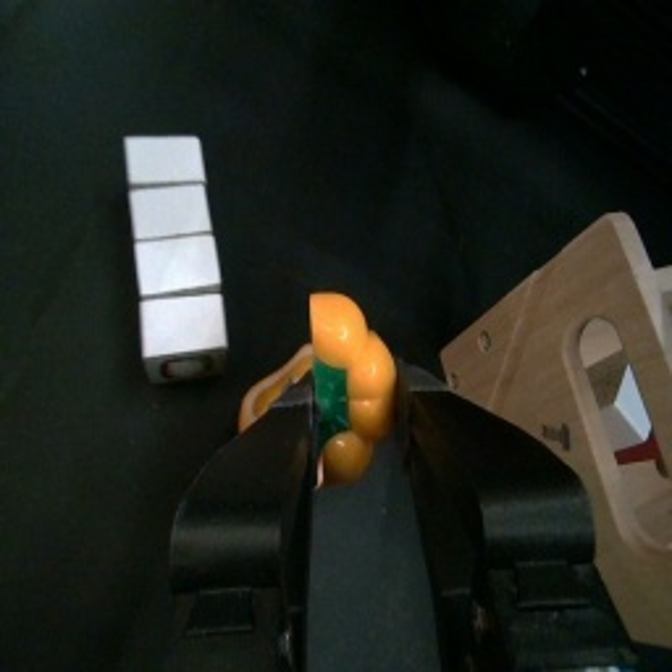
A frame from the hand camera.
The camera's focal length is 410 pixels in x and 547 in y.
[INFO] pixel (303, 208) minus pixel (636, 421) depth (cm): 9.2
[INFO] pixel (465, 122) minus pixel (568, 636) depth (cm): 32.9
[INFO] pixel (127, 339) minus pixel (668, 392) depth (cm): 7.2
[INFO] pixel (450, 119) observed depth (cm): 38.7
[INFO] 3D distance between pixel (465, 122) and pixel (568, 636) (cm): 39.0
